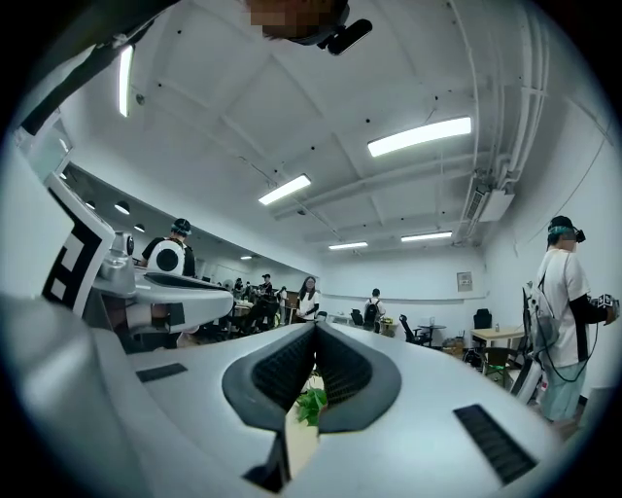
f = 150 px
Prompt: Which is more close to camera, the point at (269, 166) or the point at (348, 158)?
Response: the point at (348, 158)

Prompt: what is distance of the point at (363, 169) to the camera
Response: 2.57 meters

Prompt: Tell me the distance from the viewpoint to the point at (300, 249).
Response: 5.11 meters

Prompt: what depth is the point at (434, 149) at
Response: 1.73 meters

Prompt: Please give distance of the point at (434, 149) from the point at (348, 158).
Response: 1.53 meters

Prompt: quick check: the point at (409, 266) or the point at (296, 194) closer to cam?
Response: the point at (296, 194)

